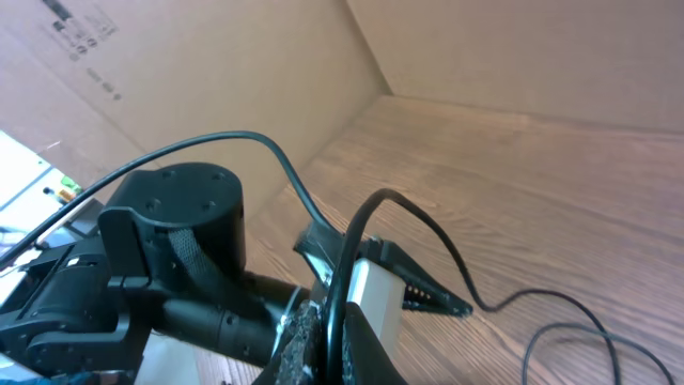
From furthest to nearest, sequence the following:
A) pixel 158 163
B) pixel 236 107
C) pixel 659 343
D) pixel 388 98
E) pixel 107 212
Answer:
pixel 388 98
pixel 236 107
pixel 158 163
pixel 659 343
pixel 107 212

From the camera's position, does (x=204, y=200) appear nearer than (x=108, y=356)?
Yes

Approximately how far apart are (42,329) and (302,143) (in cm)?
83.7

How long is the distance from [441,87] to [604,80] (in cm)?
35.3

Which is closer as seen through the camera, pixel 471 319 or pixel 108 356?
pixel 108 356

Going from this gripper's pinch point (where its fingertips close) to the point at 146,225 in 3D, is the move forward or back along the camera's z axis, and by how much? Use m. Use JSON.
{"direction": "forward", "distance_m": 0.076}

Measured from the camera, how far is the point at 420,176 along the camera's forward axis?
710 millimetres

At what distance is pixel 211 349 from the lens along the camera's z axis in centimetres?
22.3

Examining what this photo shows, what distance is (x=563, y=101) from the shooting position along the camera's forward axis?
1.915 feet

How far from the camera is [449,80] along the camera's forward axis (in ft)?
2.545

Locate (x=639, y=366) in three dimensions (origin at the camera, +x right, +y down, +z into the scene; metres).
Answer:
(0.300, 0.176, 0.344)

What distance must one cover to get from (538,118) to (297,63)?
0.593 meters

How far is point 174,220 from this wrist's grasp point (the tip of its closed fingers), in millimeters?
113

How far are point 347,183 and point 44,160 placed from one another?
647 mm

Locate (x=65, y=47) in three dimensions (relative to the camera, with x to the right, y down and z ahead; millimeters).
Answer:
(-543, -284, 681)

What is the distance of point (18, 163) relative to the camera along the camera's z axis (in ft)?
9.548

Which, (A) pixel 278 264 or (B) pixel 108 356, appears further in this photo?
(A) pixel 278 264

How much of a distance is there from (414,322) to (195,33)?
75.7 centimetres

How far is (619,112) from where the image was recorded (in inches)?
20.55

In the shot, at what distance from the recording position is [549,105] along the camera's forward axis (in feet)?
2.002

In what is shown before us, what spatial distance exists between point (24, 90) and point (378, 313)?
84.9 centimetres

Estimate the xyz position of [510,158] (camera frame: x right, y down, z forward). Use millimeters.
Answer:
(304, -57, 614)

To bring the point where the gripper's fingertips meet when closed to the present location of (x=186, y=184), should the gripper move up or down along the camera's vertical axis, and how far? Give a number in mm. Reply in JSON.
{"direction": "up", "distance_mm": 38}

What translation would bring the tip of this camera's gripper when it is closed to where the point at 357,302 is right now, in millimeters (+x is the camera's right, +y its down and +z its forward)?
(8, 14, 58)

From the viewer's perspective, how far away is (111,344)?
200 mm

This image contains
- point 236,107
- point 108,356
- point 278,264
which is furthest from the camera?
point 236,107

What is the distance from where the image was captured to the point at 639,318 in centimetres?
36.9
